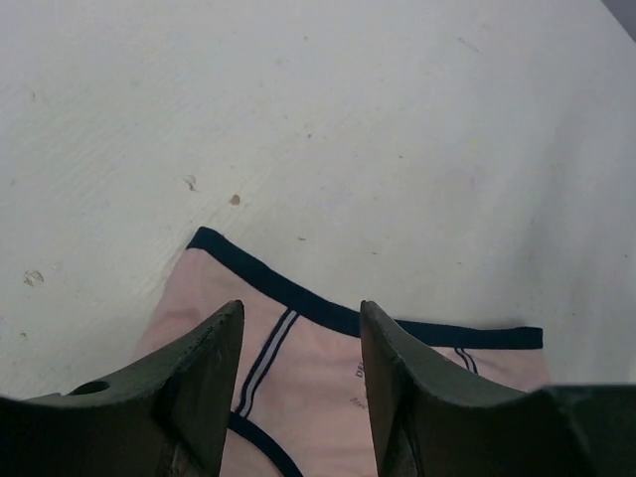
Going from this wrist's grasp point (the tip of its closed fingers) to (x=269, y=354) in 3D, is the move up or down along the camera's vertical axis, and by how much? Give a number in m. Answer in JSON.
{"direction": "down", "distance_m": 0.040}

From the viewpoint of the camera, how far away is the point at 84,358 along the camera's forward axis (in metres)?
0.183

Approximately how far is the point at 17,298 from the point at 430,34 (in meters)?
0.348

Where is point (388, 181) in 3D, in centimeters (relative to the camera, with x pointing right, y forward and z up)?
(4.6, 28.1, 4.4)

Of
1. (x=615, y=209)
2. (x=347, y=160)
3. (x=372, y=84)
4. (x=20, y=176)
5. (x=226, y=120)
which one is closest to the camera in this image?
(x=20, y=176)

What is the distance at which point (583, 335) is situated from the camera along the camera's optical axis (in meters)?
0.335

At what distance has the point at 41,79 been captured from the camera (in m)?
0.200

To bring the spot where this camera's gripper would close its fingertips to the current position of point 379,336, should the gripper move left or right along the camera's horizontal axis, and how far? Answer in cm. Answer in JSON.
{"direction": "right", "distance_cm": 2.3}

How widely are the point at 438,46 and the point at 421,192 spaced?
5.56 inches

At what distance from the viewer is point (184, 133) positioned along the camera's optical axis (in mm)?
225

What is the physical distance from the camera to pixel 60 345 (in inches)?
7.08

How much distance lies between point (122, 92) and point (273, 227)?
11.3 centimetres

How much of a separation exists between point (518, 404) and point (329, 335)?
7.99 inches

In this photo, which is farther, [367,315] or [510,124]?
[510,124]

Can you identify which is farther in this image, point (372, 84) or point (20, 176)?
point (372, 84)

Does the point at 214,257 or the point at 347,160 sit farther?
the point at 347,160

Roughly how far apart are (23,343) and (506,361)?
0.982ft

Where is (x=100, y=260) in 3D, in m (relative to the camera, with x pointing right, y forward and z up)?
(-0.113, 0.194, -0.010)

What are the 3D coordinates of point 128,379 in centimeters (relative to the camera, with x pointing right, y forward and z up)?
(-3.9, 7.6, -2.7)

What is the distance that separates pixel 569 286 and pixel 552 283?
2.4 centimetres

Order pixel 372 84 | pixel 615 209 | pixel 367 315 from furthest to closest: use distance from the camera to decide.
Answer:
pixel 615 209 > pixel 372 84 > pixel 367 315

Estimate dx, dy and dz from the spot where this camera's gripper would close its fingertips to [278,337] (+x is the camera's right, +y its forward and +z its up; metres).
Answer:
(-0.018, 0.076, -0.031)

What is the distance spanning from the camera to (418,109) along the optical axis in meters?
0.308

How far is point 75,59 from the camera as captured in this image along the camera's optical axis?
20.9cm

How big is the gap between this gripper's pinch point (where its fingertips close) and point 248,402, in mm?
94

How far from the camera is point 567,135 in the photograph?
38.8 cm

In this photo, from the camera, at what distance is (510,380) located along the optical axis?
28.6cm
